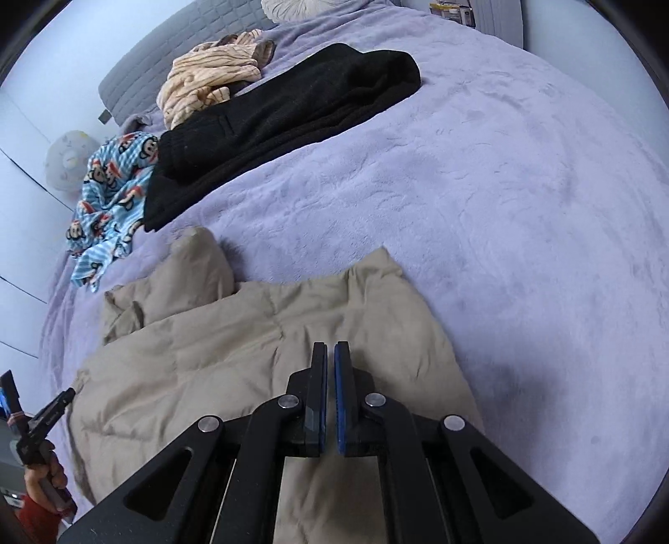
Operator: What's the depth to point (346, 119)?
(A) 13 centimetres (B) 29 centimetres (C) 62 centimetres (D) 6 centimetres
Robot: (B)
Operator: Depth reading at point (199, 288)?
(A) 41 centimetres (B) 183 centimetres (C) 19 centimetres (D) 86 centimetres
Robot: (C)
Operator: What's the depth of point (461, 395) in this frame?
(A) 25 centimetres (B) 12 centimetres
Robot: (B)
